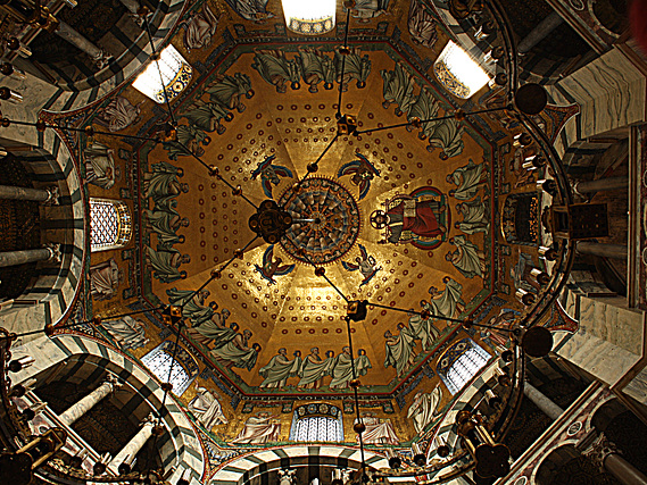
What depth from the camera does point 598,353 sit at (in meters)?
7.42

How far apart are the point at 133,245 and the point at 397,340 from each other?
862cm

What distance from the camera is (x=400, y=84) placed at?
11695mm

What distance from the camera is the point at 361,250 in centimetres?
1395

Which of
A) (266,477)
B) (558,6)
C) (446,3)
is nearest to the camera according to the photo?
(558,6)

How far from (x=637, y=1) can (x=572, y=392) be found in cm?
896

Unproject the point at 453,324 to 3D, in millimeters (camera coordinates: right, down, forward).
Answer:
(3881, 2454, 12251)

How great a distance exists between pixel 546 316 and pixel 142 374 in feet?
32.3

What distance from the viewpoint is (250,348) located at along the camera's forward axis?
13.2 m

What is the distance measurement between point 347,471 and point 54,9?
11.2 meters

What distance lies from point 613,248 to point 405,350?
687 centimetres

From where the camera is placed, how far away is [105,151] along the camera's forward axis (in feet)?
34.7

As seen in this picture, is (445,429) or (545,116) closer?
(545,116)

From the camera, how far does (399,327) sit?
43.6 feet

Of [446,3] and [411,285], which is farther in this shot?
[411,285]

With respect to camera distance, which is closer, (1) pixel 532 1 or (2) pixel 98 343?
(1) pixel 532 1

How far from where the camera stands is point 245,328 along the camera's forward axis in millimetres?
13388

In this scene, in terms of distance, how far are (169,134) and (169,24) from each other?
286 cm

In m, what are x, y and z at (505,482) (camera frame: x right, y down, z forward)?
(3.80, 5.02, 8.56)

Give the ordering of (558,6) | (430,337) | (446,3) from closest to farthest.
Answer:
(558,6)
(446,3)
(430,337)

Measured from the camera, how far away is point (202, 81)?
11.4m

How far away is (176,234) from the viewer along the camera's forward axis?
12.6 metres

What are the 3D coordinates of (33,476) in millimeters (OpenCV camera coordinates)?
(-4169, 3367, 5813)
